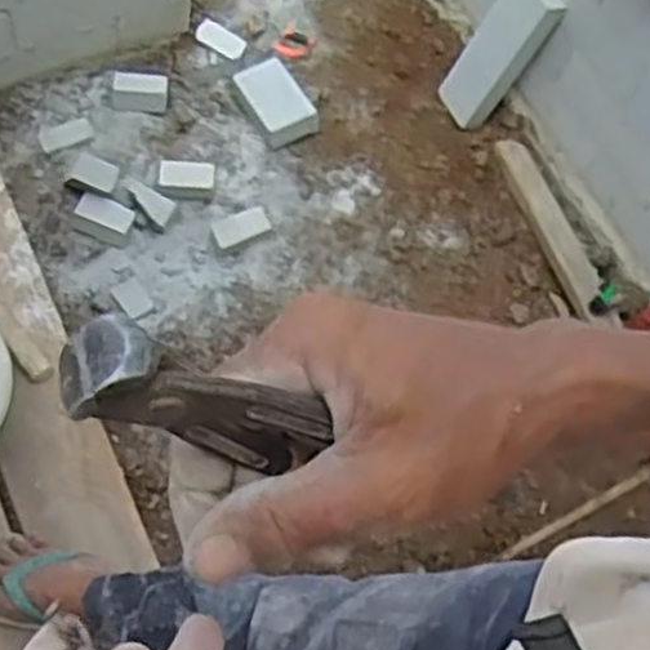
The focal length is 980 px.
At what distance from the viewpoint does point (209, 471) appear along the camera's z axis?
31.8cm

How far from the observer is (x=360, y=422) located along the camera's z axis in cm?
30.1

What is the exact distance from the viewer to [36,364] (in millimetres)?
1334

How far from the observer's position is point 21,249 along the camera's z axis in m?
1.45

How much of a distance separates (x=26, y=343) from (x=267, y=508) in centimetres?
111.9

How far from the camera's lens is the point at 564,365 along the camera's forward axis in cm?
32.5

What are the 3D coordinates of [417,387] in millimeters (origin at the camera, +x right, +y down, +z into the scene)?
(28, 19, 302)

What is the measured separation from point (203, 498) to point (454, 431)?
0.08m

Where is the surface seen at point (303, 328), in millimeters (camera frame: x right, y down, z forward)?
(-7, 1, 307)

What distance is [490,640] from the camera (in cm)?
58.0

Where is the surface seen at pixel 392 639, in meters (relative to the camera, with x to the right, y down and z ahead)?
(0.045, 0.211, 0.657)

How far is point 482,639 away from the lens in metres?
0.59

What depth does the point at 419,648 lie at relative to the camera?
0.64 m

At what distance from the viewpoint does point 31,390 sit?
1.32 meters

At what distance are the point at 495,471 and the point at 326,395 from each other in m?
0.06
